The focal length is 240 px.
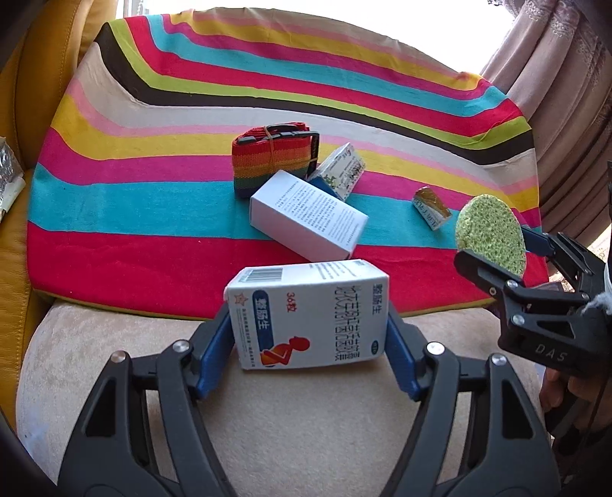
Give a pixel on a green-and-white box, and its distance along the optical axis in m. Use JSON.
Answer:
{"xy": [340, 172], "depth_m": 0.213}

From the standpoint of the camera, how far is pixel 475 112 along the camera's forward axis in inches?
17.28

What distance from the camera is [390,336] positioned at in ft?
0.299

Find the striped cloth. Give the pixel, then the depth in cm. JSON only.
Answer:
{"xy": [153, 214], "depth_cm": 17.9}

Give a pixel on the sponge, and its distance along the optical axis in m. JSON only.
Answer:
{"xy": [490, 237], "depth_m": 0.134}

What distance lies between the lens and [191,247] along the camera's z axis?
172 millimetres

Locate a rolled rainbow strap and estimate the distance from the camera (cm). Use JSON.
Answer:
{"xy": [274, 164], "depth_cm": 19.2}

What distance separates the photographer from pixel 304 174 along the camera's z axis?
218mm

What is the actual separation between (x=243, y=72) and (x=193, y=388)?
496mm

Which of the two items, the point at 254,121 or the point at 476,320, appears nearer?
the point at 476,320

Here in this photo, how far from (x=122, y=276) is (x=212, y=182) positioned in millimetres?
122

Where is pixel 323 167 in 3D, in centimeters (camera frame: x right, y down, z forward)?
(1.3, -6.5, 20.8)

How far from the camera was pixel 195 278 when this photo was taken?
0.522ft

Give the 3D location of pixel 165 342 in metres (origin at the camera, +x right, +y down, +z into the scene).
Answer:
(-0.092, 0.066, 0.119)

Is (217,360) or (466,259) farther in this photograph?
(466,259)

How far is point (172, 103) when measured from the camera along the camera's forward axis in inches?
10.92

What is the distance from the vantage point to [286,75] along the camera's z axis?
15.73 inches

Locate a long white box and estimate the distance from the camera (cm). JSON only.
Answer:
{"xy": [306, 214], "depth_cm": 16.8}

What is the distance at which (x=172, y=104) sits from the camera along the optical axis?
0.277 metres

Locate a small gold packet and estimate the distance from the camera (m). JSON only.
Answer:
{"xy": [430, 203], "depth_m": 0.235}

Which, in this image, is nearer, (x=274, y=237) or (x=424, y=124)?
(x=274, y=237)

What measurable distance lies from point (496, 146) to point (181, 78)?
2.273ft

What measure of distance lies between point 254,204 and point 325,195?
56 millimetres
